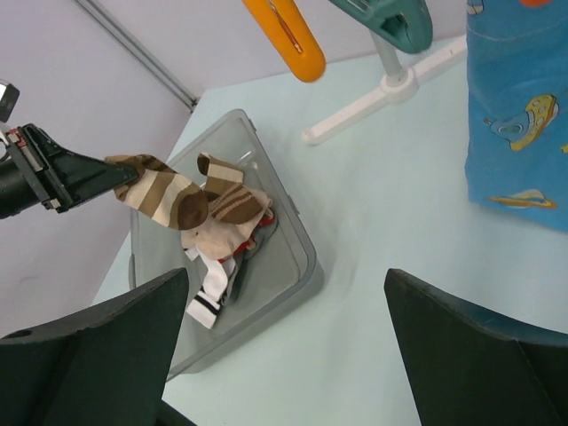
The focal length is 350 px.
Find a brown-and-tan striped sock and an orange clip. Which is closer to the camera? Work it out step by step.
Brown-and-tan striped sock: pixel (162, 194), depth ≈ 47.0 cm
Orange clip: pixel (279, 18), depth ≈ 13.3 cm
Compare the depths: 13.3 < 47.0
Closer to the camera: orange clip
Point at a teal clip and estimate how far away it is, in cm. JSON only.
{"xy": [401, 27], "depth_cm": 13.5}
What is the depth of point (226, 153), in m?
0.714
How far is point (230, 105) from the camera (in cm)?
86.4
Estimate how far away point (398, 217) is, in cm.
48.6
